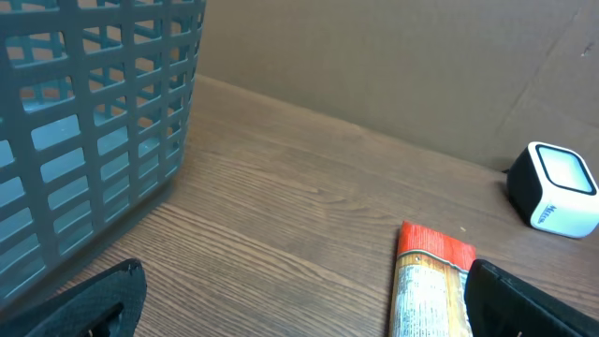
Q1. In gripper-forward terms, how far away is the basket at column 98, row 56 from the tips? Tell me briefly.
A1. 11.2 centimetres ahead.

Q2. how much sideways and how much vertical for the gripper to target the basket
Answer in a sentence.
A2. 11.5 centimetres to the left and 5.4 centimetres up should do it.

